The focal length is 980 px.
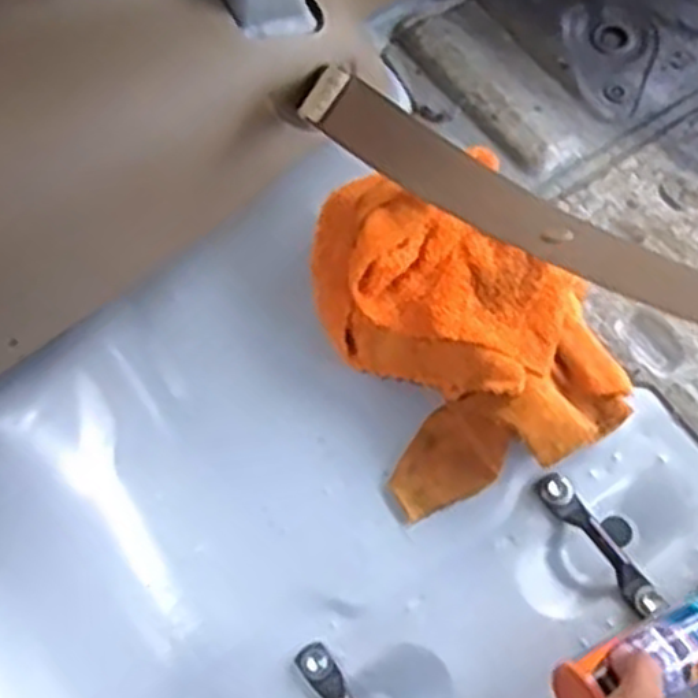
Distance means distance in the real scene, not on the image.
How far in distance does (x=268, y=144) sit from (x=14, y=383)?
0.276 metres

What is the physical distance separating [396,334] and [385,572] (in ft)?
0.574

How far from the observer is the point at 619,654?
1.995 ft

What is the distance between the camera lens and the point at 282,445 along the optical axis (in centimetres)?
72.8

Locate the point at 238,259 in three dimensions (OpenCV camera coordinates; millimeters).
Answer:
(-87, -71, 776)

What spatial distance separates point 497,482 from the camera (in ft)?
2.379

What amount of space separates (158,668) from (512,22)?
2.135ft

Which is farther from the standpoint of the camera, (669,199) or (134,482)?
(669,199)

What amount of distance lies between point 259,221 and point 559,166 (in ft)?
0.874

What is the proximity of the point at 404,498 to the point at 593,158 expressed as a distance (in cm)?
35.4

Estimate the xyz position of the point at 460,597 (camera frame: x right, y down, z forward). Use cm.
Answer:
(7.9, 17.6, 69.5)

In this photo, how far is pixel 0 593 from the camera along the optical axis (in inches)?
28.04

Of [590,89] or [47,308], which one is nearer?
[47,308]

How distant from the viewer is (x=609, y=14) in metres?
0.934

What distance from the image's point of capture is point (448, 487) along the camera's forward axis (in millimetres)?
718

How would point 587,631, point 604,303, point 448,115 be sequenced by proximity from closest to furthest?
point 587,631
point 604,303
point 448,115

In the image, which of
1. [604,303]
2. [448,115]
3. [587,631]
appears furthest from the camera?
[448,115]

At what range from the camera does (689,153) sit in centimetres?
86.6

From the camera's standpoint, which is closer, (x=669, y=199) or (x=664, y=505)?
(x=664, y=505)

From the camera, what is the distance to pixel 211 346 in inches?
29.62

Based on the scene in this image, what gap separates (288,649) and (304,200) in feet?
1.142

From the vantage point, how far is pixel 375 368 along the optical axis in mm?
751

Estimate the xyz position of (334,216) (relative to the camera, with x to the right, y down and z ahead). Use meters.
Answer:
(-0.011, -0.101, 0.757)
